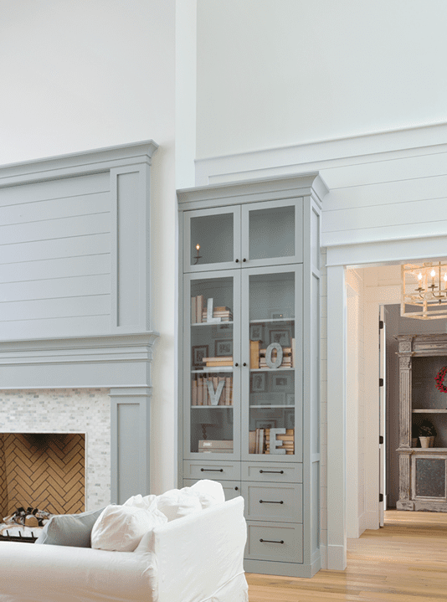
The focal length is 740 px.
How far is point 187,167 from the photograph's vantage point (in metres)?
6.18

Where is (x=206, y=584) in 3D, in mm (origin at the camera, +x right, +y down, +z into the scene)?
(-90, 1487, 3880)

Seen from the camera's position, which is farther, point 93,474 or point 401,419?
point 401,419

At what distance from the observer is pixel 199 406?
5.83m

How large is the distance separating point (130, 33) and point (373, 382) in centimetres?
418

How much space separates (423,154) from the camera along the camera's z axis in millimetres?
5548

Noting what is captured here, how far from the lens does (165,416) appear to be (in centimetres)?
578

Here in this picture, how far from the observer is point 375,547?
21.6 feet

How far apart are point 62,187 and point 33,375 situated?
161cm

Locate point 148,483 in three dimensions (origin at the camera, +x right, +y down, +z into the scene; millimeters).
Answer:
(-579, 1410, 5713)

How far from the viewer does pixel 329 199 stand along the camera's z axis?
5.86m

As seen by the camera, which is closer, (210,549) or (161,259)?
(210,549)

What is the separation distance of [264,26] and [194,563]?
437 centimetres

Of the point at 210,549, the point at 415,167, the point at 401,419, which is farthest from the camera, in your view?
the point at 401,419

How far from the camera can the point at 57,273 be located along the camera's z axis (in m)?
6.22

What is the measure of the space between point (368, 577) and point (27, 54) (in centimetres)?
523

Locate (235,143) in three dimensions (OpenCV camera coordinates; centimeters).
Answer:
(10, -133, 622)

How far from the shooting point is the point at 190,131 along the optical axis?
20.6 feet

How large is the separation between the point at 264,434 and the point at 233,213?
1747mm

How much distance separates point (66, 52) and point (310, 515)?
4379mm

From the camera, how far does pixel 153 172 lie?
6.05 m

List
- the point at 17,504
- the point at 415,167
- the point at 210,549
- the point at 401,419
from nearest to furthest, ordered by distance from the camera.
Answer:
the point at 210,549, the point at 415,167, the point at 17,504, the point at 401,419

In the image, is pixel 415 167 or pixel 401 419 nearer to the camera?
pixel 415 167
